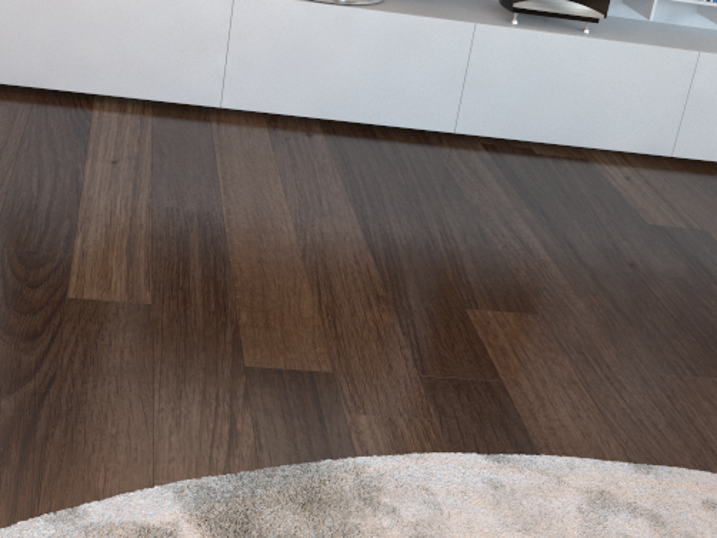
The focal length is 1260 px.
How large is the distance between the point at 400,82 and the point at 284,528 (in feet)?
6.29

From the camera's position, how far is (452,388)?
6.99 feet

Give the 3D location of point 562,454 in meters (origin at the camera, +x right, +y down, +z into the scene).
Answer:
(0.32, 0.29, 1.99)

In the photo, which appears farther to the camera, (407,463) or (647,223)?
(647,223)

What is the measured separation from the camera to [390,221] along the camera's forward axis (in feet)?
9.24

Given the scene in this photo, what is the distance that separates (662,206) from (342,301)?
119 centimetres

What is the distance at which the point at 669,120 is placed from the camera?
11.6ft

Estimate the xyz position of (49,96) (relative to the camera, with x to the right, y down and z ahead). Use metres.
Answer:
(-0.80, -0.45, 3.27)

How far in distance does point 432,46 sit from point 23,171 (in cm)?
117

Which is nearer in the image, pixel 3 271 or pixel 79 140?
pixel 3 271

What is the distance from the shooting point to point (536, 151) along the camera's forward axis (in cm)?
350

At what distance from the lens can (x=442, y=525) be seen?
5.69 feet

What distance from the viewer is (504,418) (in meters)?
2.06

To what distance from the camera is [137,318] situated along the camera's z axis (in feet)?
7.17

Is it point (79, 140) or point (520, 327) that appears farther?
point (79, 140)

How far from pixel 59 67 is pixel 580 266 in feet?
4.69

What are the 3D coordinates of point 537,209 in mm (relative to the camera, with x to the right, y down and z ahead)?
(434, -145, 3058)

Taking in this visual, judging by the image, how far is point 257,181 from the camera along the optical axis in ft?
9.58

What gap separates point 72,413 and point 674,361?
1.14 meters

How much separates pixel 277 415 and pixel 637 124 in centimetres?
192

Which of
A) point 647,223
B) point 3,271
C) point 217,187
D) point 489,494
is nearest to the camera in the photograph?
point 489,494

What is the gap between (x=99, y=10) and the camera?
3185mm

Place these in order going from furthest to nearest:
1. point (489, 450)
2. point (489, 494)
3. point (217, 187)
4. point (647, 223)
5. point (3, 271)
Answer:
1. point (647, 223)
2. point (217, 187)
3. point (3, 271)
4. point (489, 450)
5. point (489, 494)
